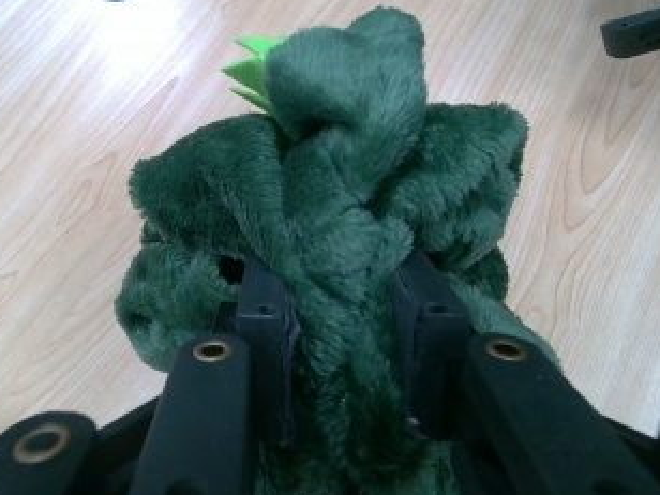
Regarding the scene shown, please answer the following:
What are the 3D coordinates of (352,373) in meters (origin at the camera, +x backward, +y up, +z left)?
(-0.084, -0.023, -0.004)

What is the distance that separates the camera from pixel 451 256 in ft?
0.335

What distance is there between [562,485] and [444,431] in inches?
1.30

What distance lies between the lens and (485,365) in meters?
0.069

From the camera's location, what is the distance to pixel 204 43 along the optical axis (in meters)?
0.332

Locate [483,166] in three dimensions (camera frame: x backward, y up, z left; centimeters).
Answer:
(-9.4, 1.6, -2.9)

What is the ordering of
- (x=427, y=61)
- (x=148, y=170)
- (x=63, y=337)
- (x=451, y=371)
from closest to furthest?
(x=451, y=371) → (x=148, y=170) → (x=63, y=337) → (x=427, y=61)

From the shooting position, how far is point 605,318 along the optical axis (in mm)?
259

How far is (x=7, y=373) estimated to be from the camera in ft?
0.797

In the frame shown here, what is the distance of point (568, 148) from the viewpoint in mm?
298

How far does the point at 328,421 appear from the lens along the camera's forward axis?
0.082 meters

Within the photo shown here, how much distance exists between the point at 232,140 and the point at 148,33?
0.299 metres

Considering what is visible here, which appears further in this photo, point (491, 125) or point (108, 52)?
point (108, 52)

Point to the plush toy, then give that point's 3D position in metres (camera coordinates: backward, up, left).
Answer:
(335, 208), at (-0.087, 0.007, -0.001)

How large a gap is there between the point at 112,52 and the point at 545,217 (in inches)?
12.43

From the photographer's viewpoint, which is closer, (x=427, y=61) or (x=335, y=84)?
(x=335, y=84)

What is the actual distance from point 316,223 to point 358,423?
0.036 metres

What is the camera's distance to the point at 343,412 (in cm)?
8.3
